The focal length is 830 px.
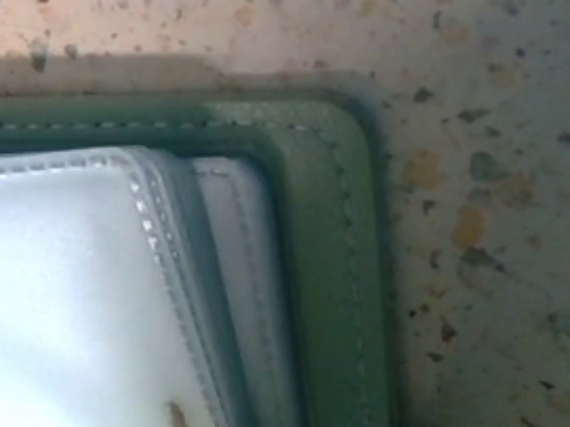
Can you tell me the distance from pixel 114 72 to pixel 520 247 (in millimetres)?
44

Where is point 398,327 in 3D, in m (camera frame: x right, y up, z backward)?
(0.012, -0.012, -0.085)

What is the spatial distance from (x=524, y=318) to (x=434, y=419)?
0.017 meters

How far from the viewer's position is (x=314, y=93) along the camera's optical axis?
77 millimetres

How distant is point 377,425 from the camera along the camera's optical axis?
89mm

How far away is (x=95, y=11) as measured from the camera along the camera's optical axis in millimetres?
82

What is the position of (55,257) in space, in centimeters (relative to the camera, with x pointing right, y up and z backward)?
(-2.3, -0.4, -8.6)

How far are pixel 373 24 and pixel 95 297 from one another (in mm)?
40

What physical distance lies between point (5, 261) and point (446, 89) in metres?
0.050

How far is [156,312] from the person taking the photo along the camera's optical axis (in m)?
0.084

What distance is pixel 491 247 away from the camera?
0.078 m

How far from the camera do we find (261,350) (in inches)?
3.38

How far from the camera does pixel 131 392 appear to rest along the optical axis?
91 mm

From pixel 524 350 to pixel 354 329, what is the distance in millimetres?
17

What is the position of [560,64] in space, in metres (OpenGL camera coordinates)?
(0.023, 0.013, -0.068)

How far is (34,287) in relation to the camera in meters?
0.089

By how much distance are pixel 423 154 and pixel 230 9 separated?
0.023 meters

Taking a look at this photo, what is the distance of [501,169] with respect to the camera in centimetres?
7.4
